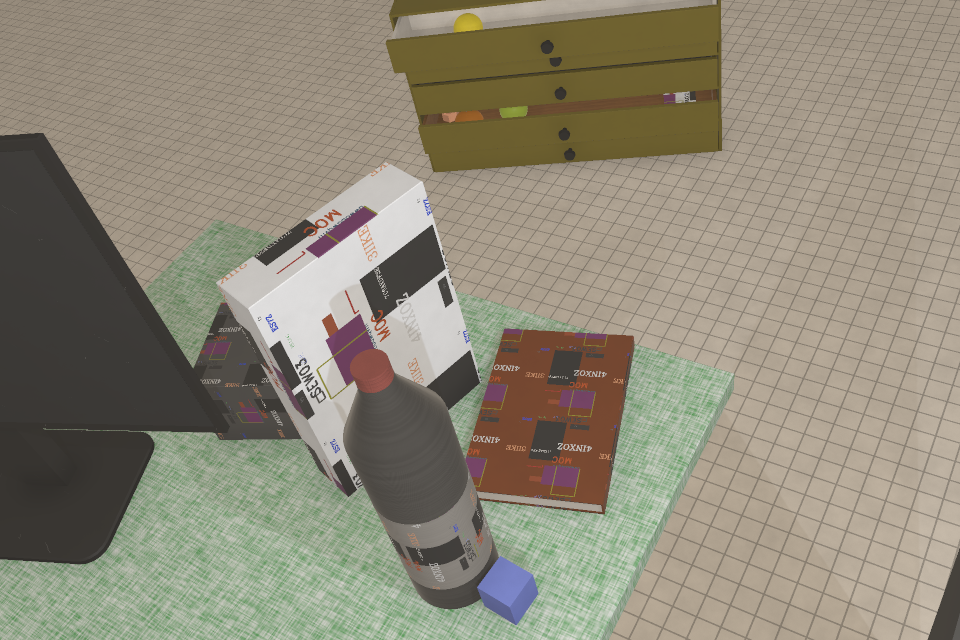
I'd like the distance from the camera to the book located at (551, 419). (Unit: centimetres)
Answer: 100.3
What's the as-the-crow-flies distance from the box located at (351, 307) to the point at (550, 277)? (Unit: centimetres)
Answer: 124.6
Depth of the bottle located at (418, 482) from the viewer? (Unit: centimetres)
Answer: 74.5
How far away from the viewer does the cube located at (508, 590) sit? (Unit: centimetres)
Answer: 85.7
